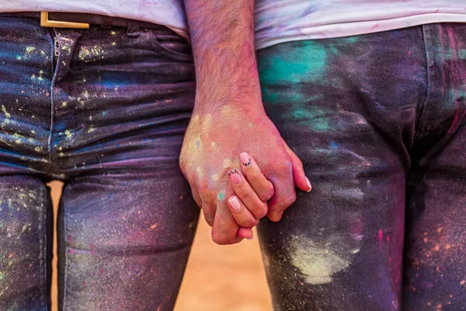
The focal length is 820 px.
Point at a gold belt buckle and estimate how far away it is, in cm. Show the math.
Location: (60, 23)
Opposite edges: (40, 19), (89, 27)
Apparent span = √((89 − 40)² + (27 − 19)²) = 50 px
Real span ≈ 5.2 cm
Depth = focal length × real span / apparent span = 820 × 5.2 / 50 = 85.3 cm
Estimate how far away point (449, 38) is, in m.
0.901
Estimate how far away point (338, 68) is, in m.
0.909
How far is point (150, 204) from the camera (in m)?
0.914
